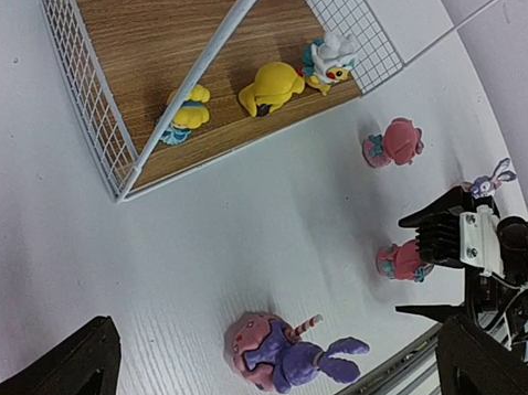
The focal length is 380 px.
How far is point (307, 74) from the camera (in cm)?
35.9
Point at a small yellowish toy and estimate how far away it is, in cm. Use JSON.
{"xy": [193, 115], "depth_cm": 24.7}
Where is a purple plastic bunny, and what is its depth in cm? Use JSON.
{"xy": [485, 184], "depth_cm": 46.1}
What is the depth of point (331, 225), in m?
0.351
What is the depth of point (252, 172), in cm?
32.5
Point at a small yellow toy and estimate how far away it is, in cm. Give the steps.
Location: (276, 82)
Edge pixels: (257, 71), (282, 105)
Span in pixels = sqrt((282 - 257)^2 + (105 - 71)^2) = 42 px
True span: about 3.5 cm
Distance = focal length * true span / span in pixels = 380 * 3.5 / 42 = 31.7 cm
